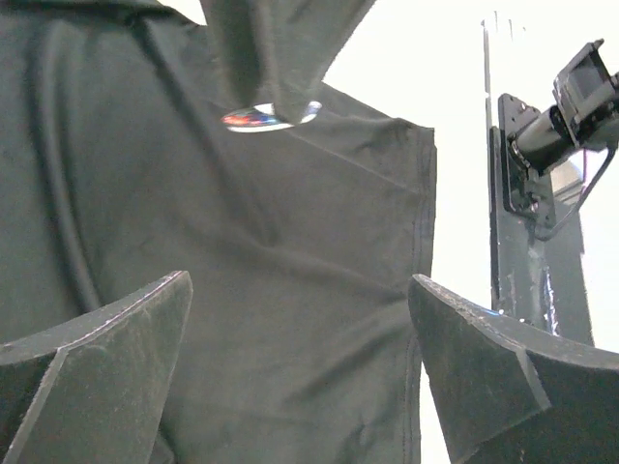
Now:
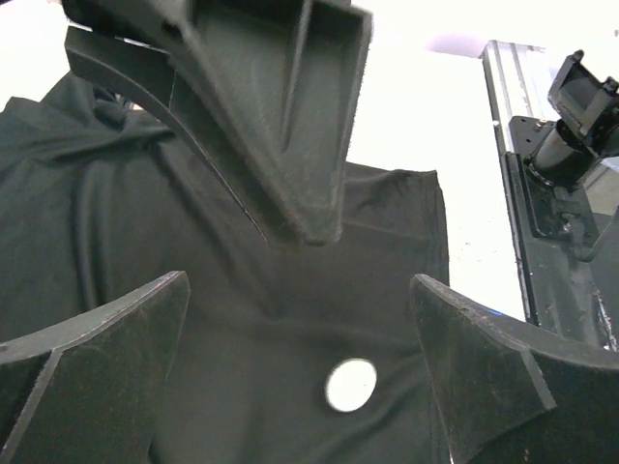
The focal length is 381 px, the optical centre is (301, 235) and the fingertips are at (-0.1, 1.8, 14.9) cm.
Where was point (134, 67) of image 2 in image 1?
out of view
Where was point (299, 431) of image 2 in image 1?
[286, 360]
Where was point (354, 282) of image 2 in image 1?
[348, 222]
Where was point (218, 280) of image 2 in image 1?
[209, 195]
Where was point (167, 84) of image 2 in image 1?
out of view
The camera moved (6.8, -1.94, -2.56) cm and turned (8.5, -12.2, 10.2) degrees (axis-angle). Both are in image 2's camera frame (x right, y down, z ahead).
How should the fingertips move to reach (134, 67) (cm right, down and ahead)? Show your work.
Match in image 1: out of view, so can't triangulate
Estimated depth ≈ 14.4 cm
Right of the camera ≈ -6.4 cm
Down from the camera ≈ -6.5 cm
From the fingertips = (right, down, depth) − fingertips = (-6.4, -6.5, 14.4) − (-0.1, 1.8, 14.9) = (-6.3, -8.3, -0.5) cm
Between the fingers? no
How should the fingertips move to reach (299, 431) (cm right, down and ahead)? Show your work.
Match in image 1: (286, 360)
Lens distortion: small
With the camera's turn undone = (286, 360) rotated by (-8.5, 12.2, -10.2) degrees = (399, 423)
Disparity in x = 399 − 299 = 100 px
Pixels from centre = 399 − 301 = 98 px
Depth = (focal length × move right − pixels from centre × move ahead) / disparity = (381 × 6.8 − 98 × (-2.56)) / 100 = (2590.8 − (-250.88)) / 100 = 2841.68 / 100 = 28.4 cm
Right of the camera ≈ -0.2 cm
Down from the camera ≈ 14.8 cm
From the fingertips = (right, down, depth) − fingertips = (-0.2, 14.8, 28.4) − (-0.1, 1.8, 14.9) = (-0.1, 13.0, 13.5) cm
Between the fingers? no
